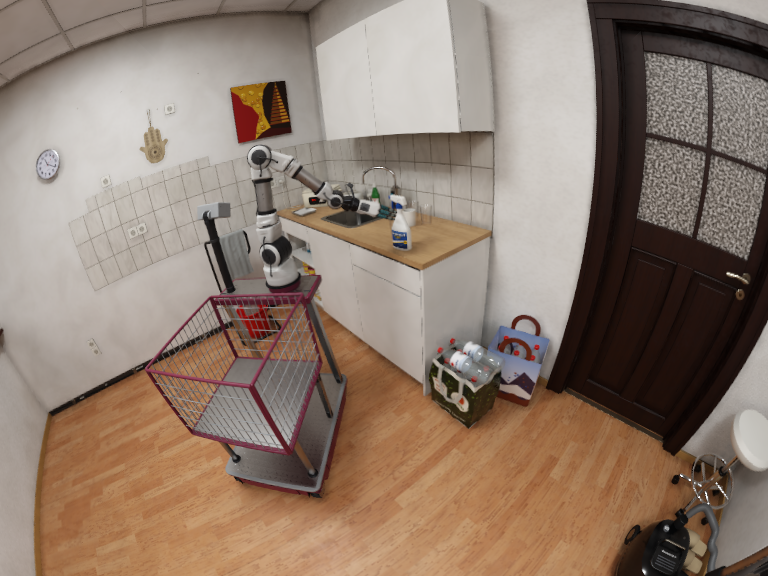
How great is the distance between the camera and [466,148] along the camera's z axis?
153.5cm

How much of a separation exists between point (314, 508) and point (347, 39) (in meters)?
2.606

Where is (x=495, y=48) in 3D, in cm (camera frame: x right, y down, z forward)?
(55.6, -119.4, 111.0)

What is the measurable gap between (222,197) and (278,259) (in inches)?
57.21

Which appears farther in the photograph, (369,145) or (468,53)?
(369,145)

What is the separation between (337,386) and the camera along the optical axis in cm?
174.1

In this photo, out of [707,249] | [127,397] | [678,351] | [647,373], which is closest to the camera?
[707,249]

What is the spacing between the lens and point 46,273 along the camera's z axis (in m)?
1.314

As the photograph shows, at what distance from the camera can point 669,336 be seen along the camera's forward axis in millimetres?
1021

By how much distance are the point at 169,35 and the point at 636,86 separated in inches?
118.78

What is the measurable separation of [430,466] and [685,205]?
5.739 ft

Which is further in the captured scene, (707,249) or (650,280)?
(650,280)

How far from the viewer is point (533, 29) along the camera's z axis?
916 millimetres

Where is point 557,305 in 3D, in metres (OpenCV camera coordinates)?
(0.949, 0.096, 1.474)

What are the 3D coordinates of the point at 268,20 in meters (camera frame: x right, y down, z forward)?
(-1.009, -2.337, 1.783)

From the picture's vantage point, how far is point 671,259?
93.1 centimetres

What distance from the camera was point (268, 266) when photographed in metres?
1.287

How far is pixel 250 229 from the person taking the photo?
97.73 inches

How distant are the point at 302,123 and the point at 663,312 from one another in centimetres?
299.7

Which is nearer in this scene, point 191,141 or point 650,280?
point 650,280

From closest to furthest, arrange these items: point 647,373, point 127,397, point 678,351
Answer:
point 678,351
point 647,373
point 127,397

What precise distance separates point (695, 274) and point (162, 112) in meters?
3.449

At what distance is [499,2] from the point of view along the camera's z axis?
941 mm
